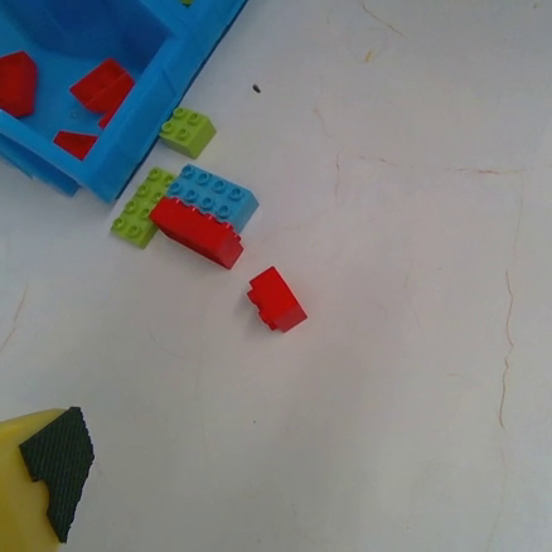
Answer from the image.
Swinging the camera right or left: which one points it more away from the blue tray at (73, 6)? right
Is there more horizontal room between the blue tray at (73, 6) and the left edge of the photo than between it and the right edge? no
